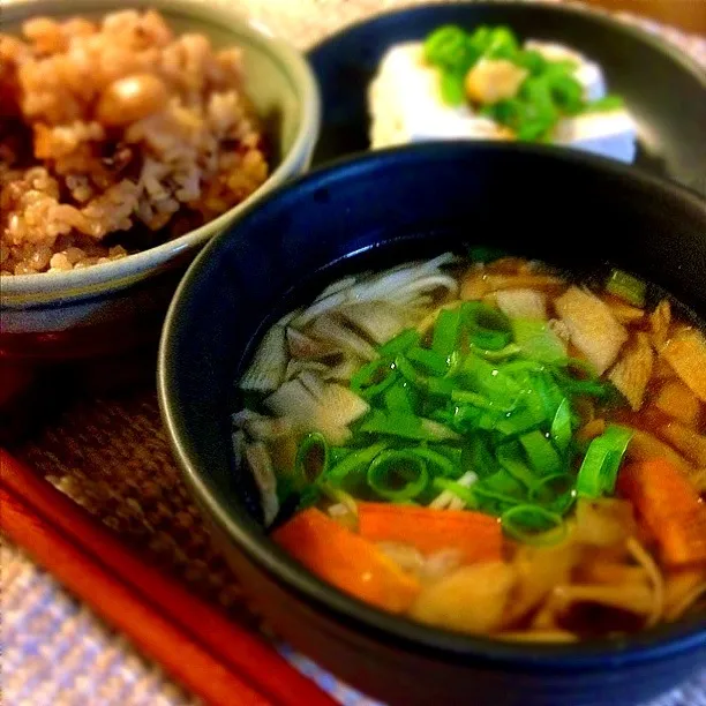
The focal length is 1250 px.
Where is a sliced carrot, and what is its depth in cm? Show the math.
Location: (347, 561)
Edges: (285, 524), (413, 601)
Apparent size = √((413 − 285)² + (601 − 524)²) = 149 px
Real size ≈ 2.9 cm
Distance = focal length × real size / apparent size = 1250 × 2.9 / 149 = 24.3 cm
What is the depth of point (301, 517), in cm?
25.1
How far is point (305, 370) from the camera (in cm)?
28.7
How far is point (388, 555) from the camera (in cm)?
24.4
